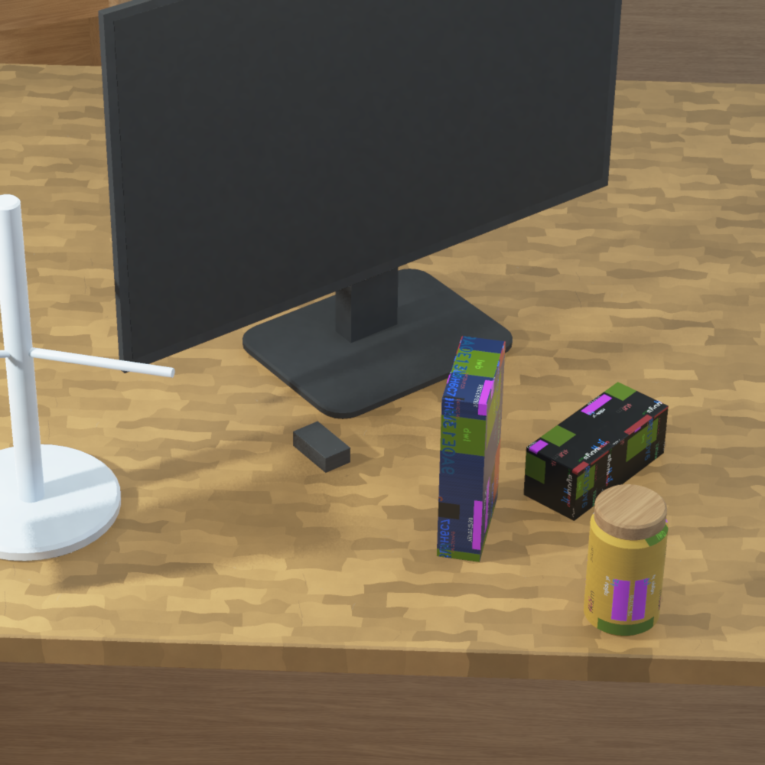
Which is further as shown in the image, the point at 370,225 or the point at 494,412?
the point at 370,225

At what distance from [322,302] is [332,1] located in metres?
0.380

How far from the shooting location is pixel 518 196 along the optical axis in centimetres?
232.5

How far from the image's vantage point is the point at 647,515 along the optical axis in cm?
190.8

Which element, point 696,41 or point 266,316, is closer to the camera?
point 266,316

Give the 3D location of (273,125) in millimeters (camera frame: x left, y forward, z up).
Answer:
(94, 2088, 222)

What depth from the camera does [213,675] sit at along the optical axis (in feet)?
9.758

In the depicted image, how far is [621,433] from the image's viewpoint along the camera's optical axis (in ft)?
6.906

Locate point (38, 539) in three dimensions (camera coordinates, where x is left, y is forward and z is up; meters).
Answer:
(0.290, 2.036, -0.132)

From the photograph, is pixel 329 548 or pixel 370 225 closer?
pixel 329 548

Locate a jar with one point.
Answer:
(626, 560)

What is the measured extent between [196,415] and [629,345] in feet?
1.390

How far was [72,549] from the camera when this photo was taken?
2040 millimetres

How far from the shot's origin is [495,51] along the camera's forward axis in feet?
7.256

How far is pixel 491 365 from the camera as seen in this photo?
6.535 ft

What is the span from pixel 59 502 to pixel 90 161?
2.016 ft

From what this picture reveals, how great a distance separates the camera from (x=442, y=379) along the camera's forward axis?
7.408 ft

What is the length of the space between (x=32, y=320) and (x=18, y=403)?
0.330 metres
